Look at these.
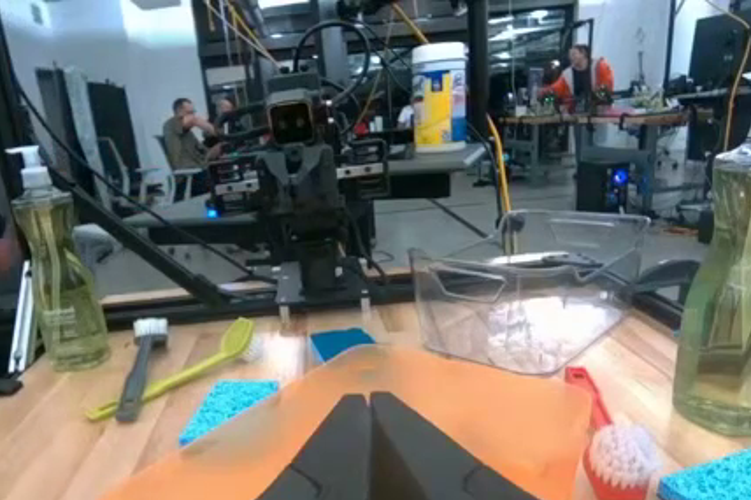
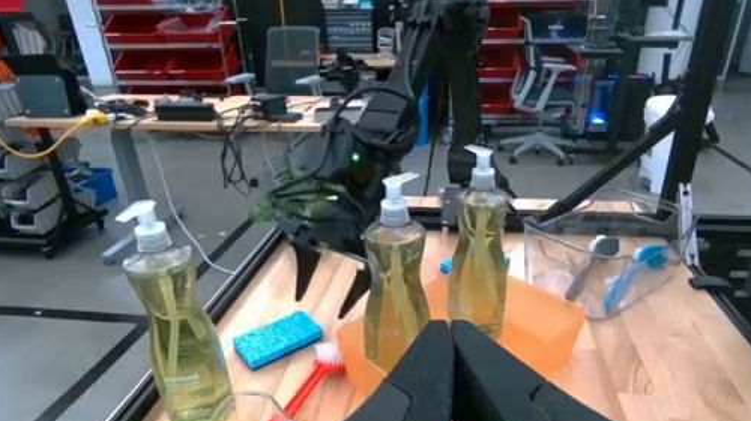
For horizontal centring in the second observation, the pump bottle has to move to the right.
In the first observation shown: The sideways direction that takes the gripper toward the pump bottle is right.
